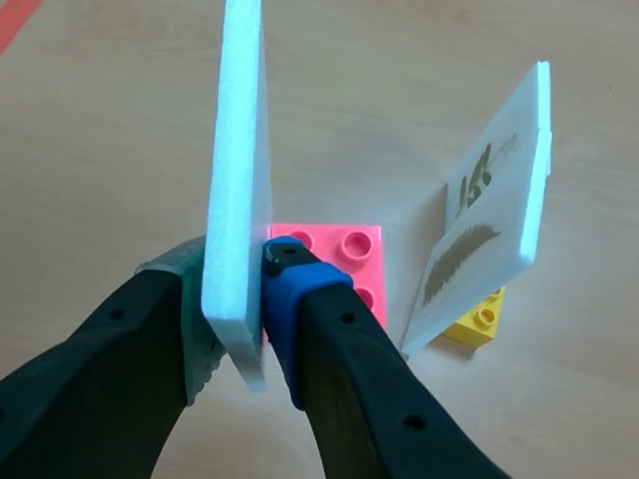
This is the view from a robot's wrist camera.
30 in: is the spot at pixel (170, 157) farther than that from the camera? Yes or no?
No
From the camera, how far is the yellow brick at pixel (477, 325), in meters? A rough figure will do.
0.26
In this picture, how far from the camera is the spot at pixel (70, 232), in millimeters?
274
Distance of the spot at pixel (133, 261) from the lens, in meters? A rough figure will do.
0.27
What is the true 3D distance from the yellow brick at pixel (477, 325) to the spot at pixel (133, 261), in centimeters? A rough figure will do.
18
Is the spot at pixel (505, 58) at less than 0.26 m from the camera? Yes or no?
No
